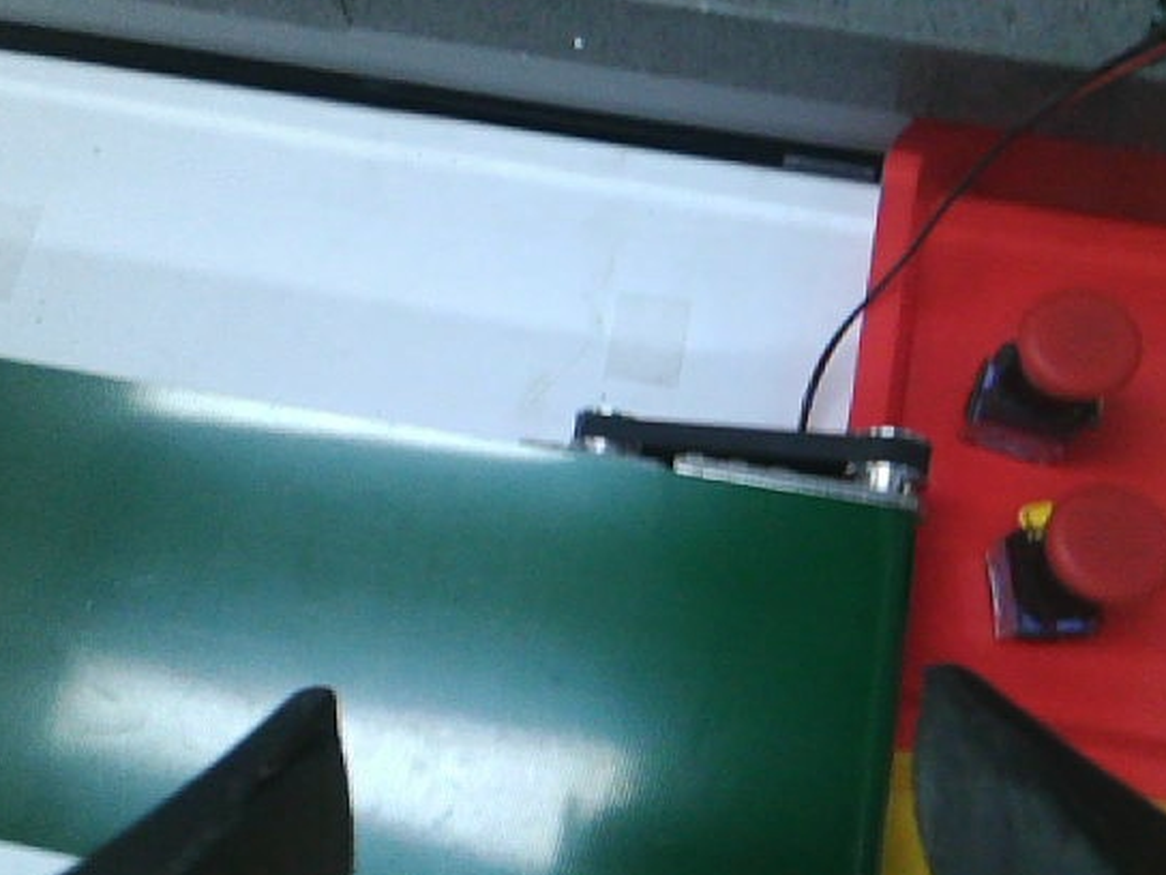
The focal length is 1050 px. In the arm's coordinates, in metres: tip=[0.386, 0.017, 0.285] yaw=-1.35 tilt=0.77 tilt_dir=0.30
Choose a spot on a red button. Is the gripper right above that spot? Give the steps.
Red button: at (1079, 339)
Where the gripper would land: (695, 859)
Error right in the image ≈ 0.127 m
Error up in the image ≈ 0.147 m
Image right, in the arm's axes = (cos(yaw), sin(yaw)) = (cos(-1.35), sin(-1.35)) = (0.219, -0.976)
Image up, in the arm's axes = (-sin(yaw), cos(yaw)) = (0.976, 0.219)
Move = error right · image right + error up · image up = 0.127 · (0.219, -0.976) + 0.147 · (0.976, 0.219) = (0.171, -0.092) m
Target = tip + move = (0.386, 0.017) + (0.171, -0.092) = (0.557, -0.075) m
Length of the move = √(0.171² + (-0.092)²) = 0.194 m
Lined up (within 0.02 m)? 0.194 ≥ 0.02, so no
